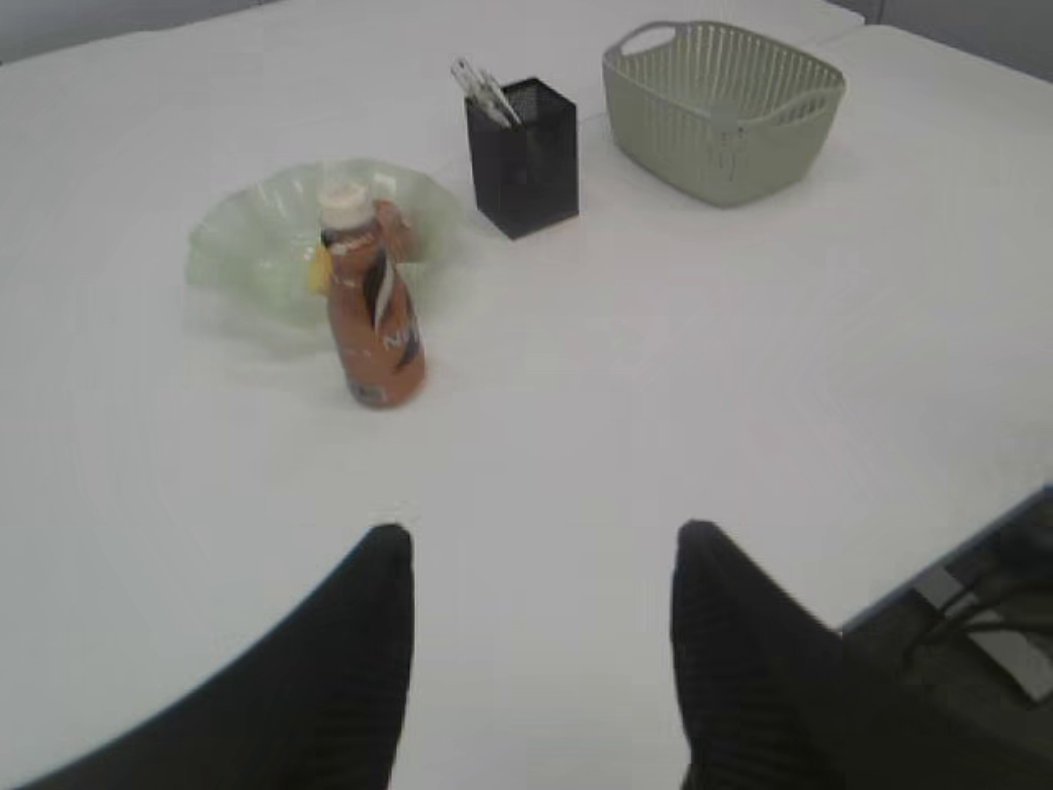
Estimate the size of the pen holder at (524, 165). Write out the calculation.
Real size ≈ 13.0 cm
Opposite edges: (517, 82), (533, 231)
Size in the image = √((533 - 517)² + (231 - 82)²) = 150 px
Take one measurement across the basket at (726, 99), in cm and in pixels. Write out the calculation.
Real size ≈ 21.1 cm
Opposite edges: (605, 66), (819, 152)
Size in the image = √((819 - 605)² + (152 - 66)²) = 231 px
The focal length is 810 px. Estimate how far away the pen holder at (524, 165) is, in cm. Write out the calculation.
Depth = focal length · real size / size in the image = 810 · 13.0 / 150 = 70.2 cm
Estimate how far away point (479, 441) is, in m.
0.544
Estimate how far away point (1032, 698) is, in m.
1.197
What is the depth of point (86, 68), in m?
1.063
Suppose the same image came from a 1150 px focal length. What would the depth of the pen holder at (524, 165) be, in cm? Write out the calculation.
Depth = focal length · real size / size in the image = 1150 · 13.0 / 150 = 99.7 cm
